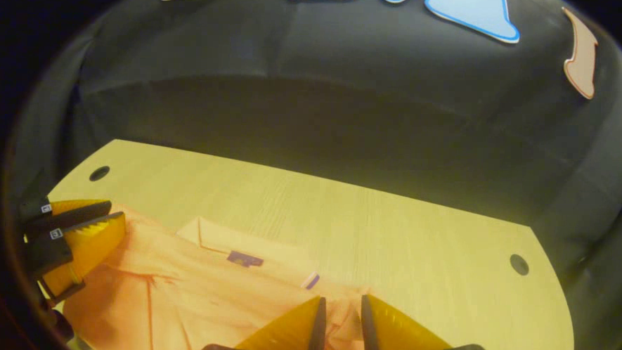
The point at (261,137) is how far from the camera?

14.2 inches.

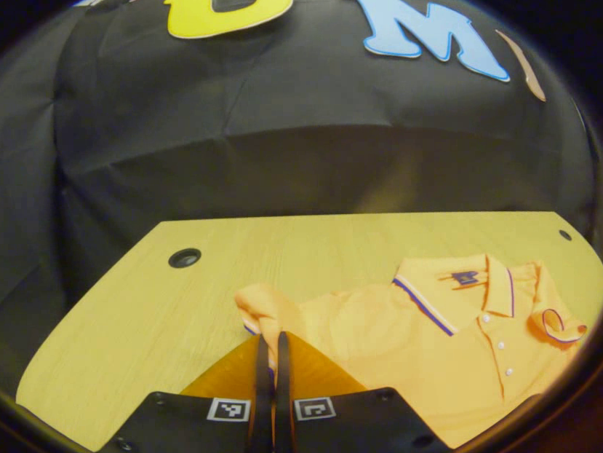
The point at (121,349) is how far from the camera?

6.5 inches.

